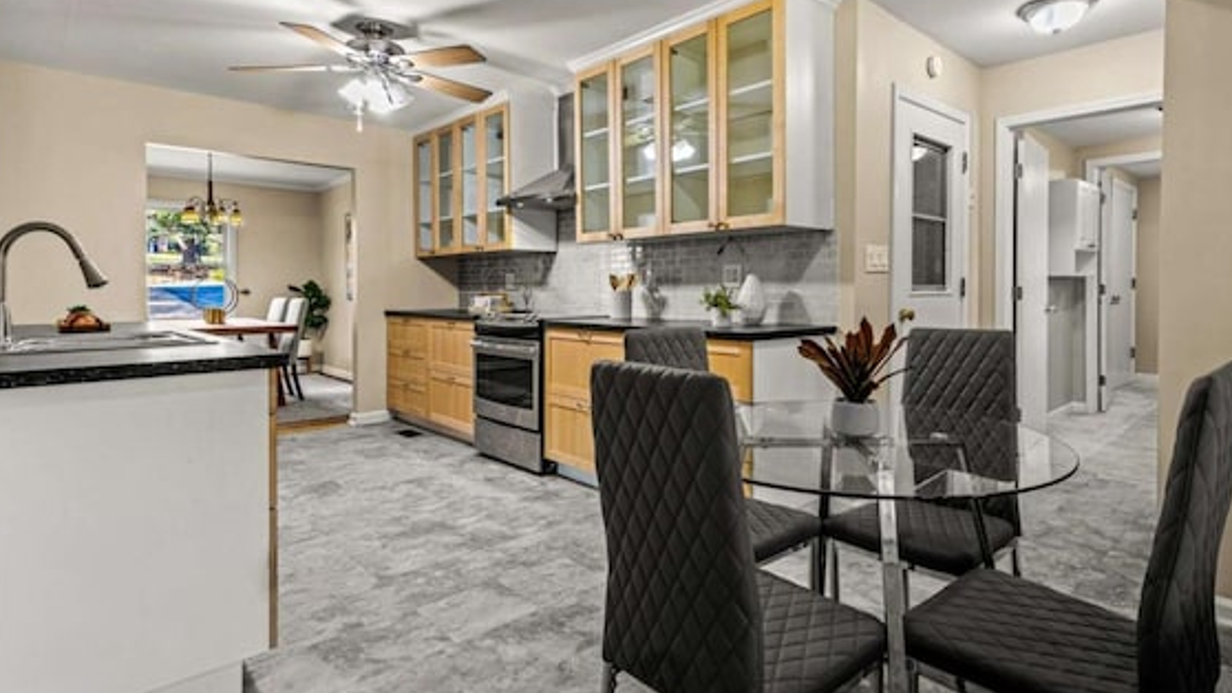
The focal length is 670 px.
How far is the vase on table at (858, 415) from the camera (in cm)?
176.6
